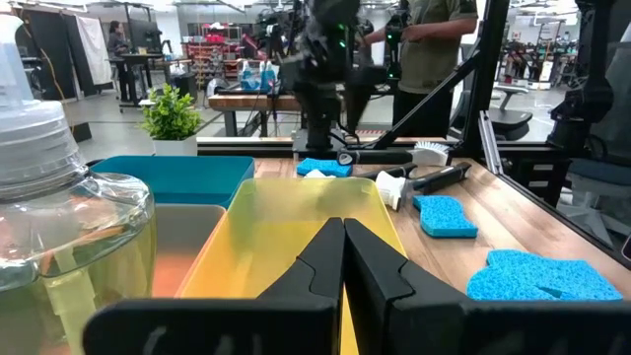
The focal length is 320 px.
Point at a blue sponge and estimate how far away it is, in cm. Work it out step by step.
Pixel: (525, 276)
Edges: (474, 275), (599, 275)
Apparent size = 599 − 474 = 125 px
Real size ≈ 14.6 cm
Distance from the camera = focal length × real size / apparent size = 320 × 14.6 / 125 = 37.4 cm
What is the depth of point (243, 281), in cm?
36.8
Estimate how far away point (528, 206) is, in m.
0.555
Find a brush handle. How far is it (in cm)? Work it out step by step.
Pixel: (349, 157)
Edges: (337, 157), (412, 157)
Apparent size = 412 − 337 = 75 px
Real size ≈ 17.8 cm
Distance from the camera = focal length × real size / apparent size = 320 × 17.8 / 75 = 75.9 cm
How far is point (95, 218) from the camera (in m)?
0.207
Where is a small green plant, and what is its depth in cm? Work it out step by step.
Pixel: (172, 122)
Edges: (171, 87), (171, 139)
Apparent size = 139 − 87 = 52 px
Real size ≈ 11.3 cm
Distance from the camera = focal length × real size / apparent size = 320 × 11.3 / 52 = 69.5 cm
